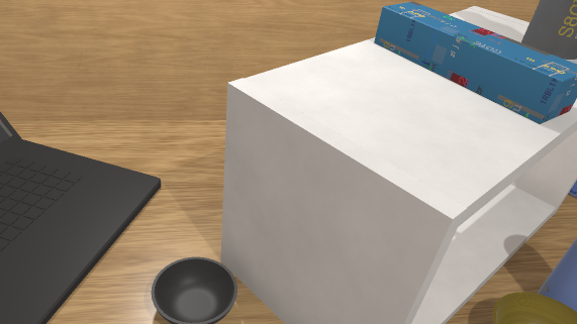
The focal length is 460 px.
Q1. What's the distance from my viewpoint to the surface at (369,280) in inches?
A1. 13.5

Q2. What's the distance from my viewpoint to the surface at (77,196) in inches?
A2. 21.8

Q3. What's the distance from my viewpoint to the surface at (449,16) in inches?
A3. 18.4

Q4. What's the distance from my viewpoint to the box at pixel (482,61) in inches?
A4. 16.1

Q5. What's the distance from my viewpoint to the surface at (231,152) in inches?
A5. 16.5

